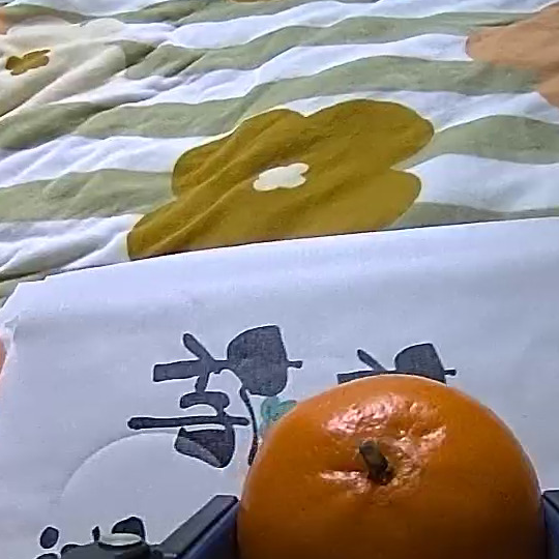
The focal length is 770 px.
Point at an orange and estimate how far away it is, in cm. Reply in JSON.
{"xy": [390, 511], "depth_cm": 12.0}
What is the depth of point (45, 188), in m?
0.72
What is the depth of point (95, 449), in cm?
28.6
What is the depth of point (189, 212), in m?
0.67
